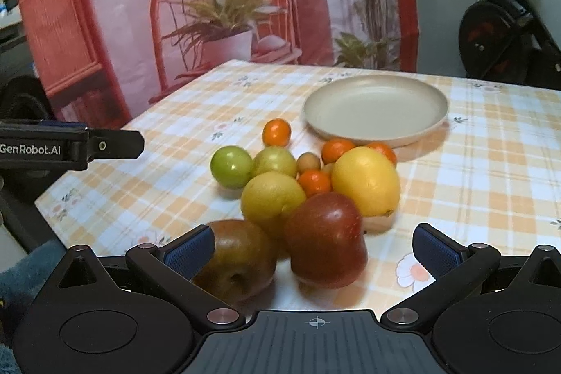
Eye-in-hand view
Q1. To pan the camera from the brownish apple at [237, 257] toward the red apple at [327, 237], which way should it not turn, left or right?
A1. left

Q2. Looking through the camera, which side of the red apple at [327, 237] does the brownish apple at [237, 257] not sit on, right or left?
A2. right

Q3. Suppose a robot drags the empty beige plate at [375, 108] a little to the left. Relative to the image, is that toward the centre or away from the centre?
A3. toward the centre

